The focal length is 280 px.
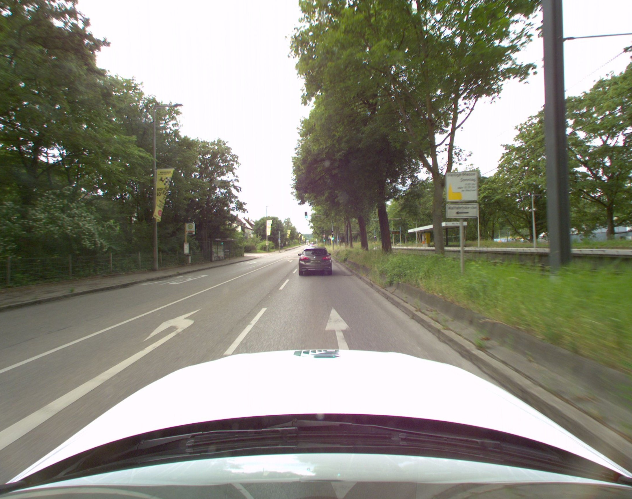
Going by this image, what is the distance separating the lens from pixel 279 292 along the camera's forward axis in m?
9.34

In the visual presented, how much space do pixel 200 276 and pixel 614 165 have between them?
986 inches

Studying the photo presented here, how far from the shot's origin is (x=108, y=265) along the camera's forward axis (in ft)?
50.2

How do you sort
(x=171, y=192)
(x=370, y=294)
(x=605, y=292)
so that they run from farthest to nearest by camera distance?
(x=171, y=192)
(x=370, y=294)
(x=605, y=292)

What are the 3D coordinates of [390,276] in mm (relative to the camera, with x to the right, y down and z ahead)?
(2458, 886, 9297)

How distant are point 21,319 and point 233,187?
24518mm

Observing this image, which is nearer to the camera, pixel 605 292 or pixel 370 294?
pixel 605 292

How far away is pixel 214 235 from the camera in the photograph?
31.1 metres

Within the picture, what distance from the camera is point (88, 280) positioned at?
13146mm

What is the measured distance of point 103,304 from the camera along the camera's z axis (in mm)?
8086

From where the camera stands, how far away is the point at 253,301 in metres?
7.82

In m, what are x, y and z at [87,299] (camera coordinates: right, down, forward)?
(-7.56, 1.61, 9.19)

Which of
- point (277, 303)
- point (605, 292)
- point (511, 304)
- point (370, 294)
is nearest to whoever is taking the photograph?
point (605, 292)

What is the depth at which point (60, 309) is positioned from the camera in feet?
24.9

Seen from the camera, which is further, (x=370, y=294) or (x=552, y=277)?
(x=370, y=294)

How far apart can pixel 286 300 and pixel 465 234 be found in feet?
121

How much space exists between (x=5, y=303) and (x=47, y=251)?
570 centimetres

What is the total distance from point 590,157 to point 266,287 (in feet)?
74.8

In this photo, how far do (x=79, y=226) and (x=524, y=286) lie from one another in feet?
59.1

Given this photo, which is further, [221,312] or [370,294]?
[370,294]

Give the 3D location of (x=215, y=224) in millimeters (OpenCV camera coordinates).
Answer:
(-10543, -2630, 29104)

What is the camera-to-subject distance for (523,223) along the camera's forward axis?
31.0 metres

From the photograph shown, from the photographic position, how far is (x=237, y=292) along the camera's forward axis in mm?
9345
